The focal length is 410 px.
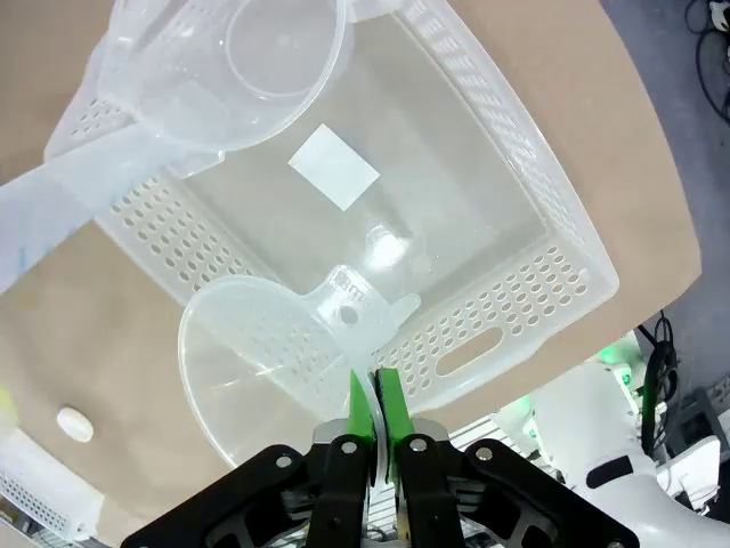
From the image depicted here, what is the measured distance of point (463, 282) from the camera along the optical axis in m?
0.310

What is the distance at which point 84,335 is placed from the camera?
13.87 inches

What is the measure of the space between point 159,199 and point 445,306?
22.5 centimetres

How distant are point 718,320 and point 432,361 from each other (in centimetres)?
188.7

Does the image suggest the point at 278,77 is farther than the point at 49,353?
No

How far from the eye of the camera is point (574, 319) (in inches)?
8.92

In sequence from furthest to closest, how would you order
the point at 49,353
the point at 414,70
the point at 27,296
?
the point at 49,353
the point at 27,296
the point at 414,70

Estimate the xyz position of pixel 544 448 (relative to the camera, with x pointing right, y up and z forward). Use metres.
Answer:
(0.245, -0.230, 0.503)

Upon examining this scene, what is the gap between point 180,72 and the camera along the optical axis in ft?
0.764

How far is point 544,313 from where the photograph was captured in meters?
0.244

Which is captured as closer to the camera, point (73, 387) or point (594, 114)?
point (594, 114)

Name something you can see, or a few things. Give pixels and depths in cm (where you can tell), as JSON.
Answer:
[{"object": "clear funnel", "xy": [262, 354]}, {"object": "measuring jug", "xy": [228, 69], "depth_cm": 23.6}]

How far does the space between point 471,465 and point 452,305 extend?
0.225m

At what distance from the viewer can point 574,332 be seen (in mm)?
331

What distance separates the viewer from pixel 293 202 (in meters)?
0.283

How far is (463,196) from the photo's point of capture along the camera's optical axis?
0.277 metres

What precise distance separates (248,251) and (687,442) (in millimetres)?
2280

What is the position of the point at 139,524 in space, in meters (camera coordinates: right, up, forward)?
(-0.415, -0.446, 0.585)
